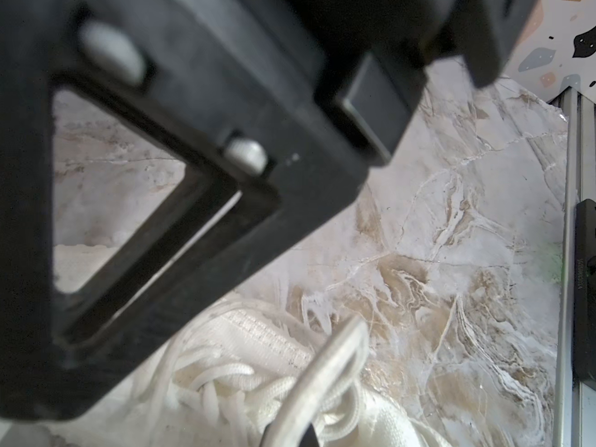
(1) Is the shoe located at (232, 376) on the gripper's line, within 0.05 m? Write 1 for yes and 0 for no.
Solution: 1
